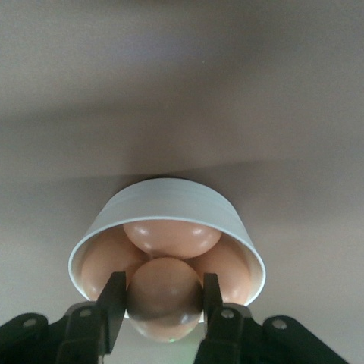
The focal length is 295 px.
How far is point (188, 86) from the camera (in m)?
0.146
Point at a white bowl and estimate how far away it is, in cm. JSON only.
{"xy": [169, 200], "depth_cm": 15.5}
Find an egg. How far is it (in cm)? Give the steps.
Pixel: (166, 298)
Edges: (164, 258), (164, 341)
Size in the image = 341 - 258 = 83 px
True size ~ 4.2 cm
Depth = focal length * true size / size in the image = 295 * 4.2 / 83 = 14.9 cm
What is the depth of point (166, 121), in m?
0.159
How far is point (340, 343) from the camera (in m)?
0.353
